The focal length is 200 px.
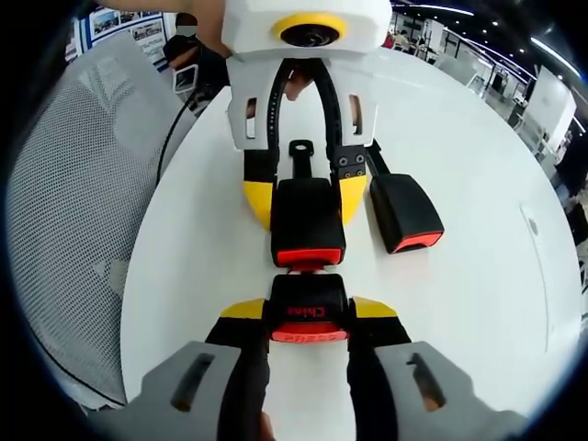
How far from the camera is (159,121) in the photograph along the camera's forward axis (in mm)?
199

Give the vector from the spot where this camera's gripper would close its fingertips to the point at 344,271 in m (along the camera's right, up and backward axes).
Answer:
(0.030, 0.021, -0.020)

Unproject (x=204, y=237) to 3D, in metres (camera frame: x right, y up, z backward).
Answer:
(-0.086, -0.016, -0.159)

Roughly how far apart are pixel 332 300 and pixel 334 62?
14.5cm

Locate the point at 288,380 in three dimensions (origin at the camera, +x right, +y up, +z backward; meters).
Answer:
(-0.008, -0.114, -0.102)

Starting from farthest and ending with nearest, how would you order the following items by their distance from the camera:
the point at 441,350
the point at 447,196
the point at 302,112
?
the point at 302,112, the point at 447,196, the point at 441,350

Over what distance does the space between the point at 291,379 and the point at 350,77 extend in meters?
0.203

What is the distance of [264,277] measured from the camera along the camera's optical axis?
0.143 m

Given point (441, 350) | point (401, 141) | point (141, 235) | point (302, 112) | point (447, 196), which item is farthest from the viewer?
point (302, 112)

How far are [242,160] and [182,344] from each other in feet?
0.649

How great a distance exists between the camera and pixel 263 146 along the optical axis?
4.55 inches

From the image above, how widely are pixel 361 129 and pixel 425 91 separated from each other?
0.487m

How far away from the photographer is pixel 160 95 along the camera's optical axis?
18.9cm

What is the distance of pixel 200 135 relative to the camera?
0.243 meters

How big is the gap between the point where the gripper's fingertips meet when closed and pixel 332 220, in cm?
6.4

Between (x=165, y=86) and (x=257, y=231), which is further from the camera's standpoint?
(x=165, y=86)

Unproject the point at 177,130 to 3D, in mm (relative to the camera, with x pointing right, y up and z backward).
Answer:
(-189, 137, -233)

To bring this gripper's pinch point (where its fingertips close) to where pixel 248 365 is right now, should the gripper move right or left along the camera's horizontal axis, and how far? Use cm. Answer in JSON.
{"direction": "left", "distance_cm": 2.3}

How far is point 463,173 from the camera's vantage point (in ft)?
0.677

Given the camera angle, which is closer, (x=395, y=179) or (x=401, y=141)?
(x=395, y=179)

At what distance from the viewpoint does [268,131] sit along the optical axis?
0.367 ft

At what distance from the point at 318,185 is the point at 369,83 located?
3.46 inches

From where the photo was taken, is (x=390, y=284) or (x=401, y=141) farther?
(x=401, y=141)

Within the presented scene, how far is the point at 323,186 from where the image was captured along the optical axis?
0.503ft

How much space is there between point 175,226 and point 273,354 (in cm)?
14.6

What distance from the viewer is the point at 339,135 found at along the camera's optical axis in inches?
4.61

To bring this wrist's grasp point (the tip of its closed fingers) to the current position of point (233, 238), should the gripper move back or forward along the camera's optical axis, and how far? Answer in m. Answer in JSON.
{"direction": "forward", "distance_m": 0.034}
